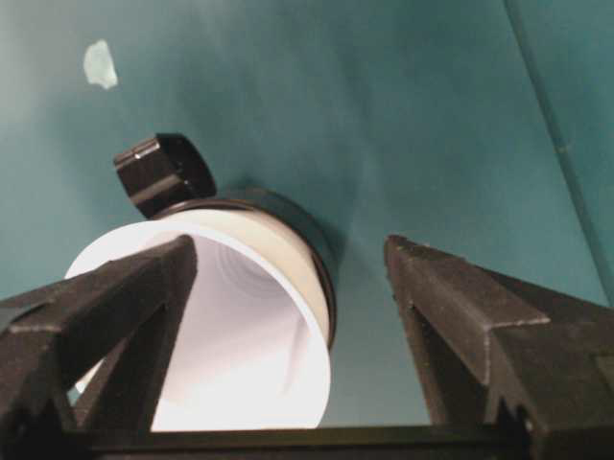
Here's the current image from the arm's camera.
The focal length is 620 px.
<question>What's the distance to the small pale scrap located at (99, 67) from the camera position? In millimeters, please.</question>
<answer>Somewhere near 256 millimeters.</answer>
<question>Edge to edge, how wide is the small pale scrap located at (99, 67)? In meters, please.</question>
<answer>That'd be about 0.012 meters.</answer>
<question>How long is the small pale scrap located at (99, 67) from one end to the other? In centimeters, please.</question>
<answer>That's around 1.8 centimeters.</answer>
